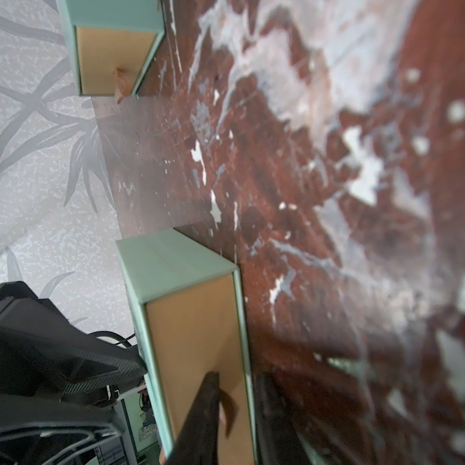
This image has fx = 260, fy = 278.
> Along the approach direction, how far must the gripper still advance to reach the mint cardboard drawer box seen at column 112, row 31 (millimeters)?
64
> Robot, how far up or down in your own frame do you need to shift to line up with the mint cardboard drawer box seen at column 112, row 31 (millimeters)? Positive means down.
-109
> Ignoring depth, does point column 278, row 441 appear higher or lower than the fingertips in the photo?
lower
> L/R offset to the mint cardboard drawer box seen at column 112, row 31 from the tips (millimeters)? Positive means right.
-50
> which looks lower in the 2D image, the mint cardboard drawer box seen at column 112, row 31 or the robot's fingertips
the robot's fingertips
